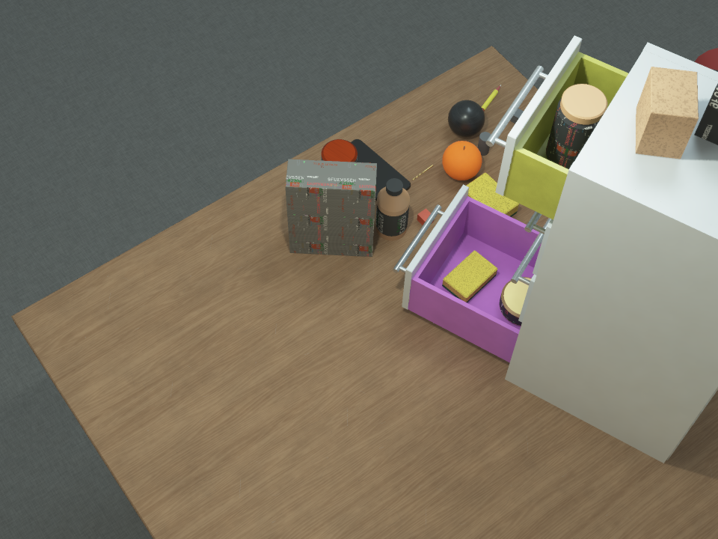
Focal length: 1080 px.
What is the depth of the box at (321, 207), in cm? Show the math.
Real span ≈ 15.1 cm
Opposite edges: (286, 205), (374, 210)
Span in pixels = √((374 - 286)² + (210 - 205)²) = 88 px
Distance = focal length × real span / span in pixels = 1080 × 15.1 / 88 = 185.3 cm
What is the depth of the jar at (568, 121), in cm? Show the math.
Real span ≈ 5.4 cm
Opposite edges: (555, 115), (591, 133)
Span in pixels = √((591 - 555)² + (133 - 115)²) = 40 px
Distance = focal length × real span / span in pixels = 1080 × 5.4 / 40 = 145.8 cm
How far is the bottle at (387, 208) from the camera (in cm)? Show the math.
Real span ≈ 5.8 cm
Opposite edges: (376, 208), (408, 210)
Span in pixels = √((408 - 376)² + (210 - 208)²) = 32 px
Distance = focal length × real span / span in pixels = 1080 × 5.8 / 32 = 195.8 cm
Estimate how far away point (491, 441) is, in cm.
180.6
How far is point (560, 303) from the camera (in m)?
1.59
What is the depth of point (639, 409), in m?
1.70
